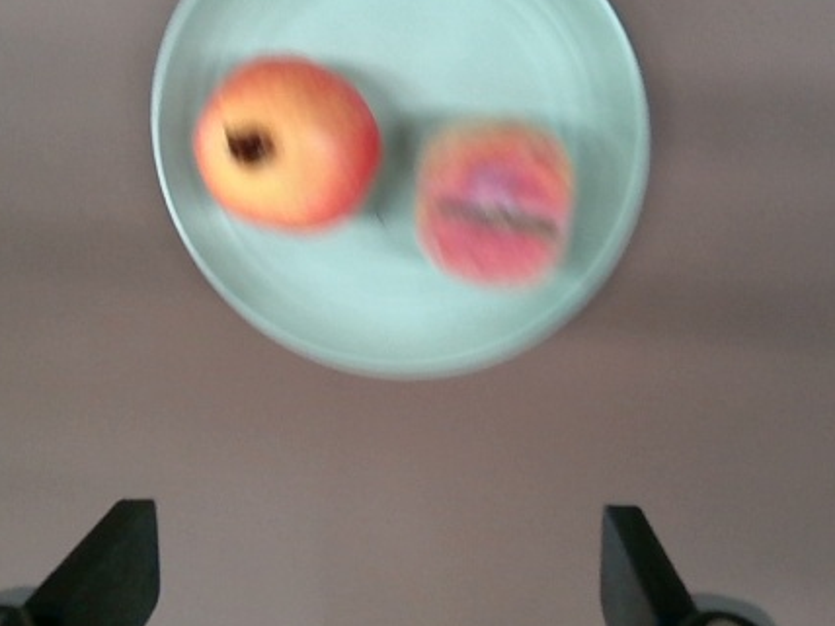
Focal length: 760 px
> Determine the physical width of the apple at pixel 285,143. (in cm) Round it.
7 cm.
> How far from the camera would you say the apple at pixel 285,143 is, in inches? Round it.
12 in.
